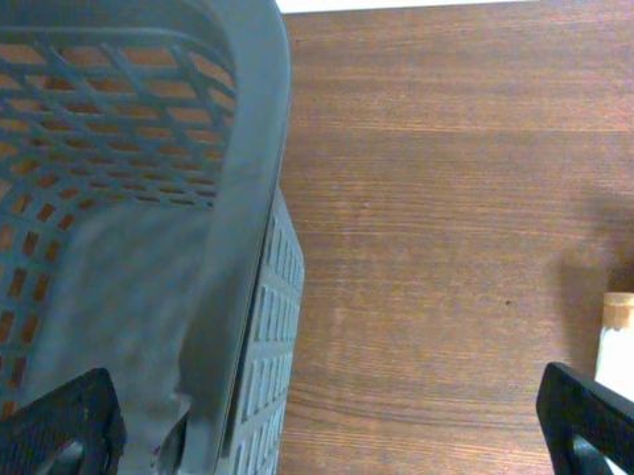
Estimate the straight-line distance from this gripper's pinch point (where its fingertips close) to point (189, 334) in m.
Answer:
0.041

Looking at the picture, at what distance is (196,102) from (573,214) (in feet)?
1.101

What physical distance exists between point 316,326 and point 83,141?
23.8 cm

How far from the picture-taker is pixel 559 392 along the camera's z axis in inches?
3.37

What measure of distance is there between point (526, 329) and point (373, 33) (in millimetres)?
337

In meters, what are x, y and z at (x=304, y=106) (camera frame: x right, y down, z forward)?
(-0.013, -0.139, 0.453)

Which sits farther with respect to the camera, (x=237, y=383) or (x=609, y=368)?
(x=609, y=368)

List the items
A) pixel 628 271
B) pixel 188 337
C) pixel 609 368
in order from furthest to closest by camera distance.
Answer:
pixel 628 271
pixel 609 368
pixel 188 337

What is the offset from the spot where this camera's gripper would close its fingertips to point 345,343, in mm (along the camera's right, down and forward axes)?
(24, 62, 290)

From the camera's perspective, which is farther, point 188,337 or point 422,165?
point 422,165

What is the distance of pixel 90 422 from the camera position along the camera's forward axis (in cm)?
8.7

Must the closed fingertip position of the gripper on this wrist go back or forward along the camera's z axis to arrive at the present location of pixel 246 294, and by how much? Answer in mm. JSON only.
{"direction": "forward", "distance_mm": 21}

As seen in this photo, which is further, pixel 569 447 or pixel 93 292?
pixel 93 292

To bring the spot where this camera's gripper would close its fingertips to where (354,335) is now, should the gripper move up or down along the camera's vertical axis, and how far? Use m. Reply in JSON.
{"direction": "down", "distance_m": 0.055}

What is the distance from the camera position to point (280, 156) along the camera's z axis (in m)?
0.128

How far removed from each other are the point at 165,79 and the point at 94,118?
8.1 centimetres

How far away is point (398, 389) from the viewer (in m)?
0.368

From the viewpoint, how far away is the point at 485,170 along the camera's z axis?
1.321 ft

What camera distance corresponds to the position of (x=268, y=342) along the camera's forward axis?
0.750ft

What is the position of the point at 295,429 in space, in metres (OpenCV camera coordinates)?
(-0.019, 0.168, 0.374)

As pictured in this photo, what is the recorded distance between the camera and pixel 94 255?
1.342 ft

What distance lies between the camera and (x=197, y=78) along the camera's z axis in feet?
0.665

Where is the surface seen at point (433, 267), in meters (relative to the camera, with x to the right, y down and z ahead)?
(0.107, 0.027, 0.389)

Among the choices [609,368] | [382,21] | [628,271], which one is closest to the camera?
[609,368]

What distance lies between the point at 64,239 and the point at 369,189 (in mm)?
288

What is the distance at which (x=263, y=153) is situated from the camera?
0.125 m

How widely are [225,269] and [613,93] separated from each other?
444mm
